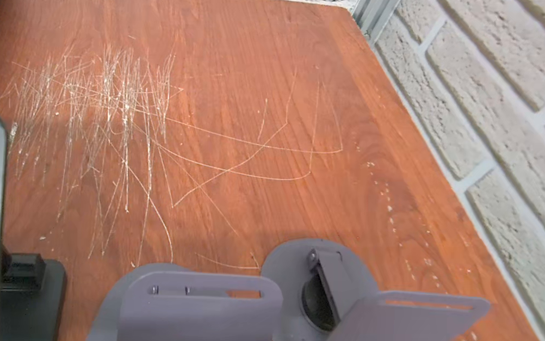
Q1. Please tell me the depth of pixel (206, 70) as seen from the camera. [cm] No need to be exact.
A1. ~33 cm

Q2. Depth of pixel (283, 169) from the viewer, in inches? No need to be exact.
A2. ~11 in

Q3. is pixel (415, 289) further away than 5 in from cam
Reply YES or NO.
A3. YES

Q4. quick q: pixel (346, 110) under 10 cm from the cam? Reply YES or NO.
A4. NO

